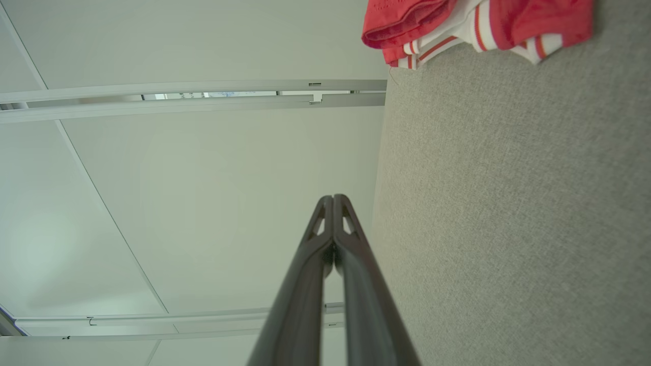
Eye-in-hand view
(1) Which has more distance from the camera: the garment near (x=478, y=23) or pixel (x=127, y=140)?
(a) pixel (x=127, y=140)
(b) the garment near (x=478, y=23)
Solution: a
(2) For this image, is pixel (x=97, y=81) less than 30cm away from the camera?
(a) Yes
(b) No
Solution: b
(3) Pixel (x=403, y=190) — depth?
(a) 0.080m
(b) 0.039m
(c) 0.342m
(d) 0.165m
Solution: c
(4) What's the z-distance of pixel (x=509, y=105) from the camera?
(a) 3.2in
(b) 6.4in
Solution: b
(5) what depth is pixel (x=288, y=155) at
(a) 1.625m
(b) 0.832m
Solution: b
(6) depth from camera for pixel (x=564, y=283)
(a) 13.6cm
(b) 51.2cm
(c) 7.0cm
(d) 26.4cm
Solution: a
